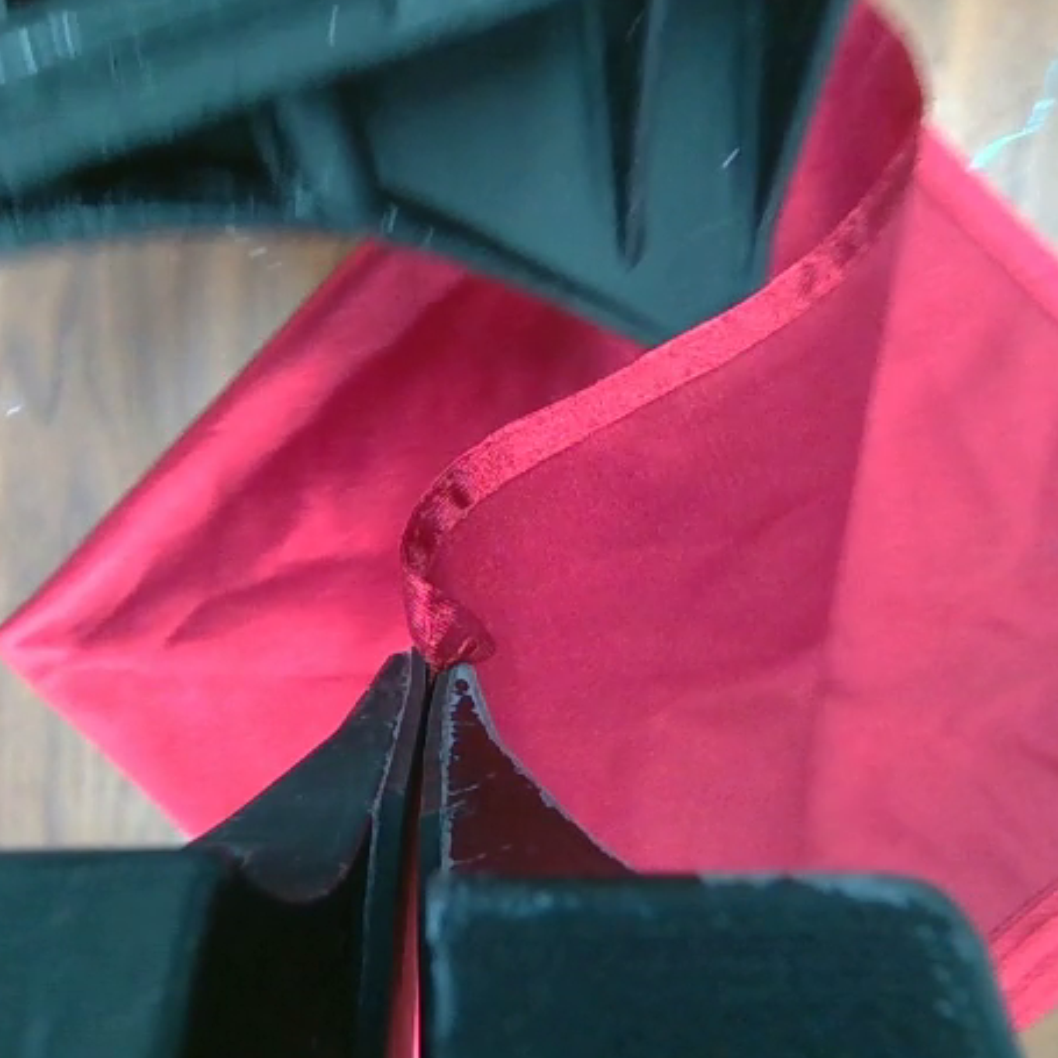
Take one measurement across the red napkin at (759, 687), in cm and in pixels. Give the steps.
Real size ≈ 24.0 cm
Opposite edges: (363, 251), (1048, 1005)
Size in pixels = √((1048 - 363)² + (1005 - 251)²) = 1019 px
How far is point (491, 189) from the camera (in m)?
0.118
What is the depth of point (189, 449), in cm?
21.7
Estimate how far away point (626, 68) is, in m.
0.109
